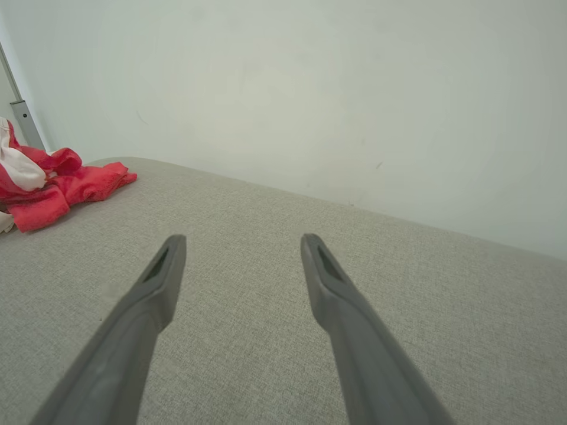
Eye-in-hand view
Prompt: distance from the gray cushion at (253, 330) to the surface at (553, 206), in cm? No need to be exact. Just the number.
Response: 45

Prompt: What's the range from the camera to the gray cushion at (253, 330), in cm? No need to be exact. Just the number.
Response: 20

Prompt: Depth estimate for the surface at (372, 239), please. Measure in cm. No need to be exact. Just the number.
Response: 30

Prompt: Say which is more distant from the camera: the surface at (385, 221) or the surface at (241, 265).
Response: surface at (385, 221)

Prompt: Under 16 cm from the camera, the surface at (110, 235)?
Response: nope

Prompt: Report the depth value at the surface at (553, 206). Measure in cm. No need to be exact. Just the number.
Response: 41

